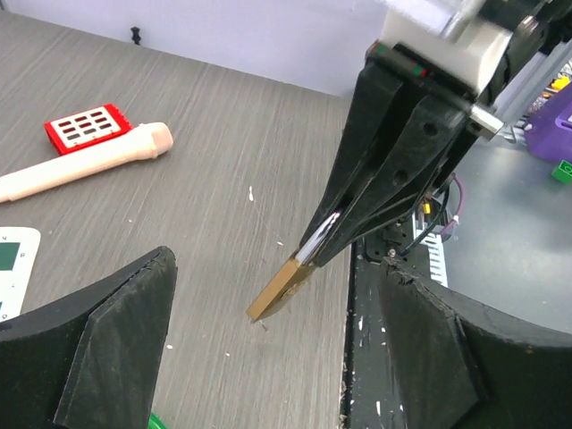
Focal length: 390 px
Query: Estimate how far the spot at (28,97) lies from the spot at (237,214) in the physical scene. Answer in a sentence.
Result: The direct distance between the spot at (237,214) and the spot at (28,97) works out to 37.7 centimetres.
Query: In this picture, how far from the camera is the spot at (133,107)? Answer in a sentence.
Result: In camera coordinates, the spot at (133,107) has a depth of 61.6 centimetres.
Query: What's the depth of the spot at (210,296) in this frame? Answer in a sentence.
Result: The spot at (210,296) has a depth from the camera of 45.3 centimetres.
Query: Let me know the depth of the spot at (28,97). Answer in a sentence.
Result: The estimated depth of the spot at (28,97) from the camera is 58.6 centimetres.
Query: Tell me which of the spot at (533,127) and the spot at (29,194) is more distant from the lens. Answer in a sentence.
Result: Ranking the spot at (533,127) and the spot at (29,194) by depth, the farther comes out as the spot at (533,127).
